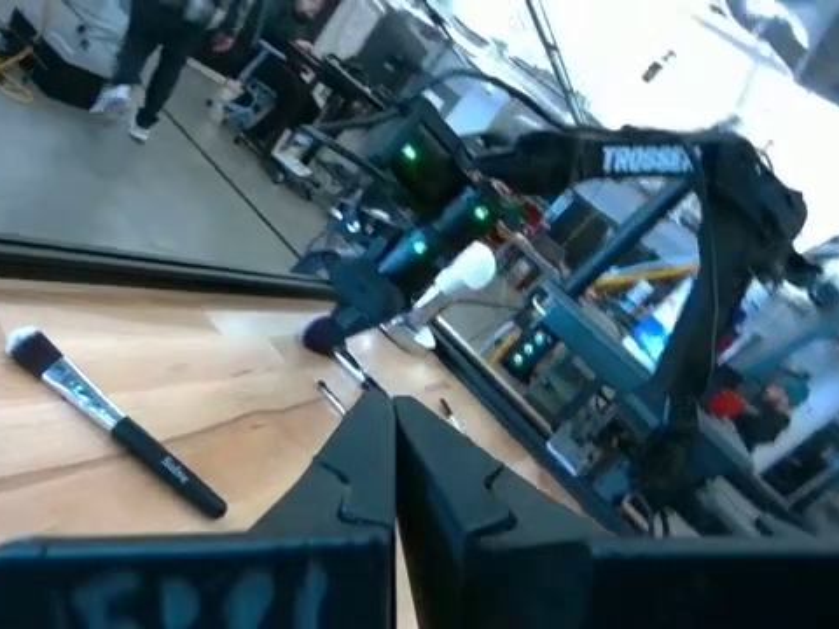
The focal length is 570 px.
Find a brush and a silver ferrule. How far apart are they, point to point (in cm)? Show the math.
Brush: pixel (35, 355), depth ≈ 25.5 cm
Silver ferrule: pixel (63, 376), depth ≈ 25.5 cm
Gap across the image ≈ 1.6 cm
Depth gap = 25.5 - 25.5 = 0.0 cm
Total distance = √(gap across the image² + depth gap²) = √(1.6² + 0.0²) = 1.6 cm
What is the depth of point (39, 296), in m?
0.287
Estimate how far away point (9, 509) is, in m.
0.200
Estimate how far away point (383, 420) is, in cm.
9.1
